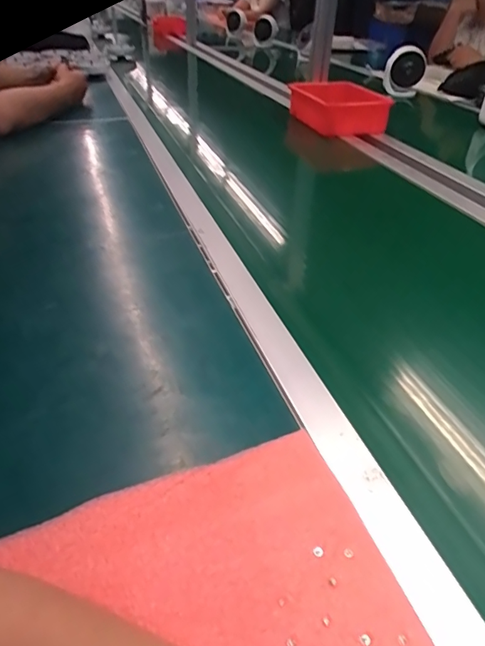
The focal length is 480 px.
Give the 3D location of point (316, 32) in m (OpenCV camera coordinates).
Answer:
(0.180, -0.705, 1.169)

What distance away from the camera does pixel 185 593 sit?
28.7 centimetres

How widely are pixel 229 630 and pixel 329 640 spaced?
5.6cm

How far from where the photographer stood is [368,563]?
0.976 ft

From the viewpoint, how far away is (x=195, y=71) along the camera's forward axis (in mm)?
2220

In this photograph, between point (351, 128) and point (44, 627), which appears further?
point (351, 128)

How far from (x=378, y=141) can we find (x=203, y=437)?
89.4 centimetres

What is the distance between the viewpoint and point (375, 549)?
0.304 meters

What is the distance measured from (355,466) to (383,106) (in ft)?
3.136

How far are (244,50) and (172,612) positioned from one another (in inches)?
105.64

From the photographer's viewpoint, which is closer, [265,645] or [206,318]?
[265,645]

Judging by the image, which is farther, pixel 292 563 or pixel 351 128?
pixel 351 128

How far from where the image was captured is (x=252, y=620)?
27.6 centimetres

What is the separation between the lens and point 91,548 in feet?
1.015

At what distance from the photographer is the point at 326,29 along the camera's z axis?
3.811 feet

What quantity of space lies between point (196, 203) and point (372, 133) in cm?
57.4

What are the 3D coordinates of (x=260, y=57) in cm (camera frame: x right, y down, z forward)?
(8.7, -125.1, 227.1)

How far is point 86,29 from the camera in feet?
5.730

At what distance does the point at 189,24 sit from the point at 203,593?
7.960 ft

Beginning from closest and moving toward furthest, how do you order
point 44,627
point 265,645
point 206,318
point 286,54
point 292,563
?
point 44,627 < point 265,645 < point 292,563 < point 206,318 < point 286,54

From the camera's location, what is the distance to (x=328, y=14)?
45.08 inches

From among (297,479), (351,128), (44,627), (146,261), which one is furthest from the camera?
(351,128)

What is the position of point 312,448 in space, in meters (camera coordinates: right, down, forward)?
(0.054, 0.096, 0.370)
